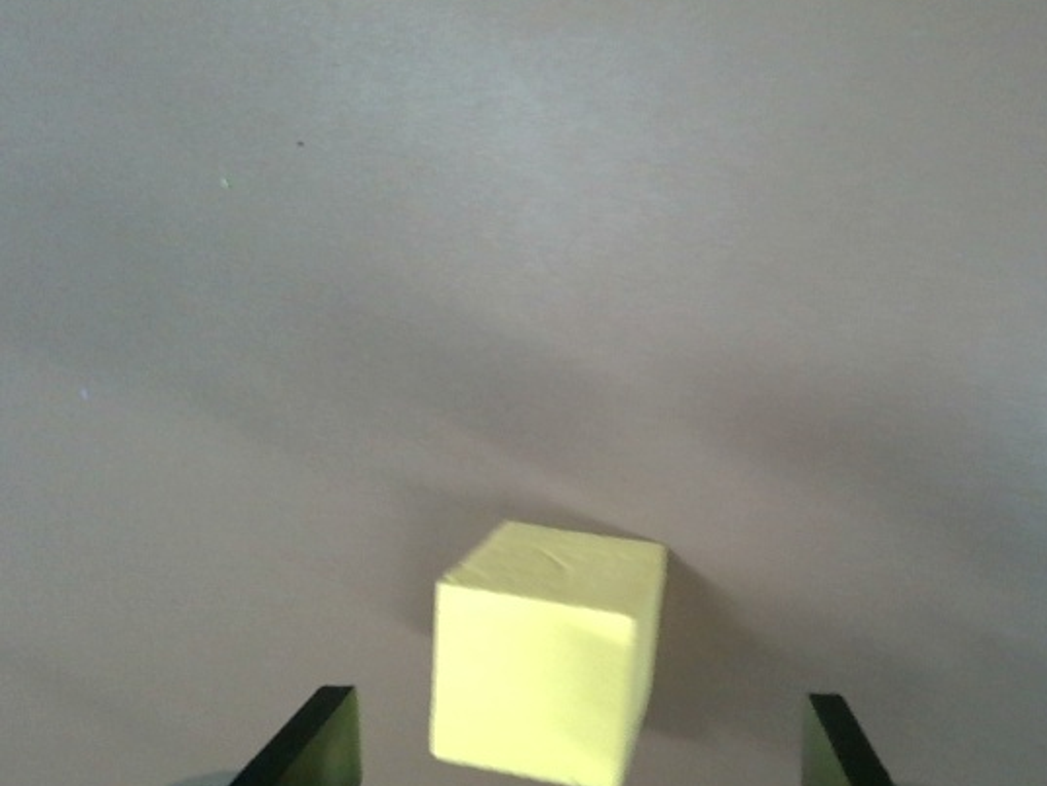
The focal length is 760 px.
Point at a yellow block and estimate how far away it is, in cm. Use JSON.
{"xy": [548, 613], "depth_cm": 21.9}
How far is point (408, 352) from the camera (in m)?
0.275
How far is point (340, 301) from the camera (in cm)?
27.5
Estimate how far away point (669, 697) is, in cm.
28.7
